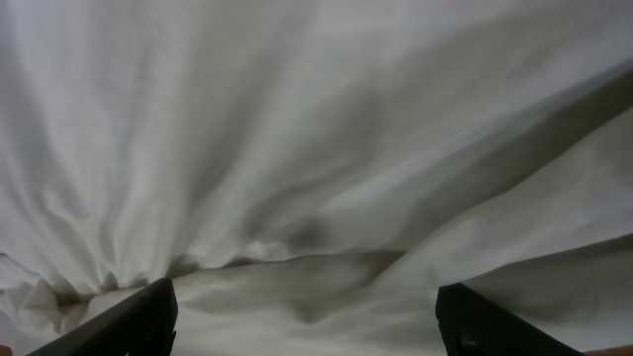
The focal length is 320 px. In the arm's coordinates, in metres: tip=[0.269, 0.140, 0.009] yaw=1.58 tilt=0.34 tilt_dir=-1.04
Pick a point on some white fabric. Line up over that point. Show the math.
White fabric: pixel (377, 143)
Where the gripper would land: (329, 249)
Gap right in the picture ≈ 0.011 m
Gap up in the picture ≈ 0.042 m
Picture right, in the arm's axes = (cos(yaw), sin(yaw)) = (cos(1.58), sin(1.58)) = (-0.009, 1.000)
Picture up, in the arm's axes = (-sin(yaw), cos(yaw)) = (-1.000, -0.009)
Move = gap right · picture right + gap up · picture up = 0.011 · (-0.009, 1.000) + 0.042 · (-1.000, -0.009) = (-0.042, 0.011) m
Goal = tip + move = (0.269, 0.140) + (-0.042, 0.011) = (0.227, 0.151) m
Distance to move = √((-0.042)² + 0.011²) = 0.043 m
Already lined up (within 0.02 m)? 0.043 ≥ 0.02, so no
